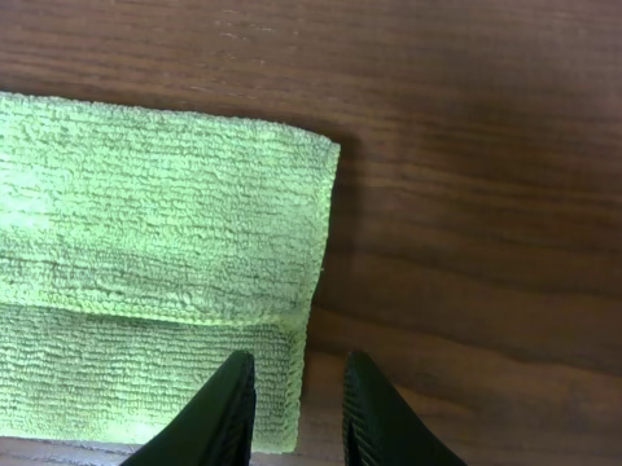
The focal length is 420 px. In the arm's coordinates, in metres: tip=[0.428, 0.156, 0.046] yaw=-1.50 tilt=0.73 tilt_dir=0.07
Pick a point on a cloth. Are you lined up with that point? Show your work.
Cloth: at (108, 228)
Going straight down, the gripper lands at: (298, 379)
Error right in the image: about -0.057 m
Error up in the image: about 0.043 m
Image right, in the arm's axes = (cos(yaw), sin(yaw)) = (cos(-1.50), sin(-1.50)) = (0.071, -0.997)
Image up, in the arm's axes = (-sin(yaw), cos(yaw)) = (0.997, 0.071)
Move = error right * image right + error up * image up = -0.057 * (0.071, -0.997) + 0.043 * (0.997, 0.071) = (0.039, 0.060) m
Target = tip + move = (0.428, 0.156) + (0.039, 0.060) = (0.467, 0.216) m
Length of the move = sqrt(0.039^2 + 0.060^2) = 0.072 m
Lined up (within 0.02 m)? 0.072 >= 0.02, so no
